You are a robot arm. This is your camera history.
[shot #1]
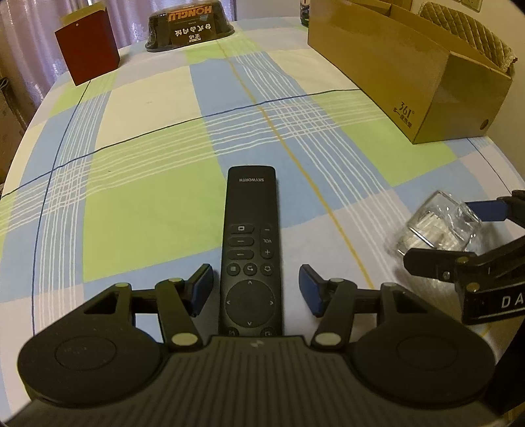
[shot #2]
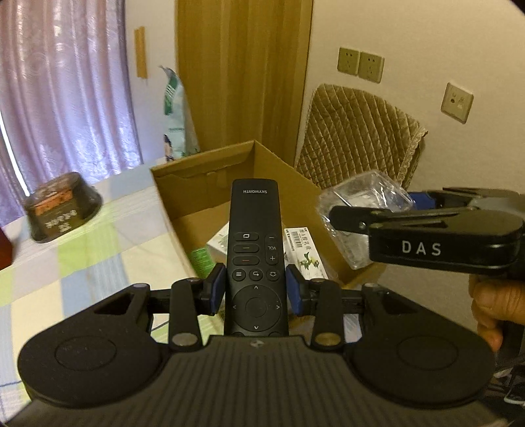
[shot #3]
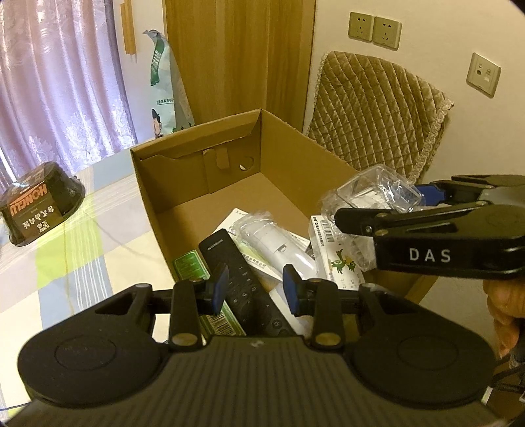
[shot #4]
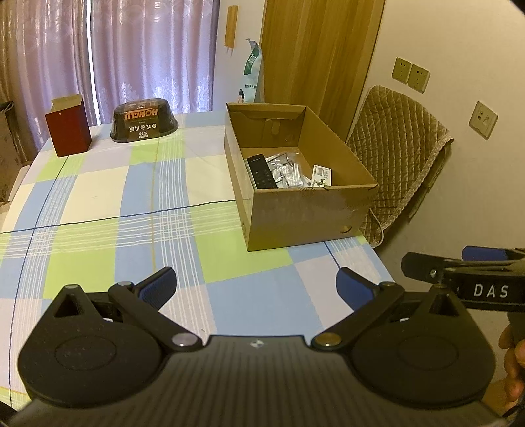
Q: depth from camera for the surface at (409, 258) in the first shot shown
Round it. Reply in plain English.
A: The distance from the camera to the surface at (409, 258) in the first shot shown comes out to 14 cm.
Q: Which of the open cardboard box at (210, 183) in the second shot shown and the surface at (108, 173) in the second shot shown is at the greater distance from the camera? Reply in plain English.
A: Comparing the surface at (108, 173) in the second shot shown and the open cardboard box at (210, 183) in the second shot shown, the more distant object is the surface at (108, 173) in the second shot shown.
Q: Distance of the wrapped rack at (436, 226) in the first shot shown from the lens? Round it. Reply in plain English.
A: The camera sees the wrapped rack at (436, 226) in the first shot shown at a depth of 14 cm.
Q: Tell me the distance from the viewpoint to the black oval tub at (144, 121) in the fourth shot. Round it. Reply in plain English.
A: The black oval tub at (144, 121) in the fourth shot is at a depth of 60 cm.
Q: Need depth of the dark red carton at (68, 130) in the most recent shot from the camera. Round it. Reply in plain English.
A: Along the camera's viewing axis, the dark red carton at (68, 130) in the most recent shot is 49 cm out.
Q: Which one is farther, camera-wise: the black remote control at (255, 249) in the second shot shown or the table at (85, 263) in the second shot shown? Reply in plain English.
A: Of the black remote control at (255, 249) in the second shot shown and the table at (85, 263) in the second shot shown, the more distant from the viewpoint is the table.
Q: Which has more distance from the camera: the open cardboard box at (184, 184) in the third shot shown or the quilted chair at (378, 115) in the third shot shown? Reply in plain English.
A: Of the quilted chair at (378, 115) in the third shot shown and the open cardboard box at (184, 184) in the third shot shown, the more distant from the viewpoint is the quilted chair.
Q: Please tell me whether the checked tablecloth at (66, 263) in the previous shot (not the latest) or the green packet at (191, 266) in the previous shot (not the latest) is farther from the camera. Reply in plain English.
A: Given the checked tablecloth at (66, 263) in the previous shot (not the latest) and the green packet at (191, 266) in the previous shot (not the latest), the farther one from the lens is the checked tablecloth.
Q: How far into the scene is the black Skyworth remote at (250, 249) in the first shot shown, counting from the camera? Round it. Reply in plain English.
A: The black Skyworth remote at (250, 249) in the first shot shown appears at a camera distance of 16 cm.
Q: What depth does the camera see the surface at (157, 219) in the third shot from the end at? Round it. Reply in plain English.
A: The surface at (157, 219) in the third shot from the end appears at a camera distance of 47 cm.
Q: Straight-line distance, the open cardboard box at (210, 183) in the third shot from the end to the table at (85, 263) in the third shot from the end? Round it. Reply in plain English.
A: The distance of the open cardboard box at (210, 183) in the third shot from the end from the table at (85, 263) in the third shot from the end is about 29 cm.
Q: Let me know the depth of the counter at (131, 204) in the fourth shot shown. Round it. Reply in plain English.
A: The photo places the counter at (131, 204) in the fourth shot shown at a depth of 45 cm.
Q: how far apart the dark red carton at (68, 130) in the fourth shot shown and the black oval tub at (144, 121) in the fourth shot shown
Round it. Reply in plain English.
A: Between the dark red carton at (68, 130) in the fourth shot shown and the black oval tub at (144, 121) in the fourth shot shown, the distance is 23 cm.
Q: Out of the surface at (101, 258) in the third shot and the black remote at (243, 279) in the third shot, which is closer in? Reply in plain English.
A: Measured from the camera, the closer of the surface at (101, 258) in the third shot and the black remote at (243, 279) in the third shot is the black remote at (243, 279) in the third shot.
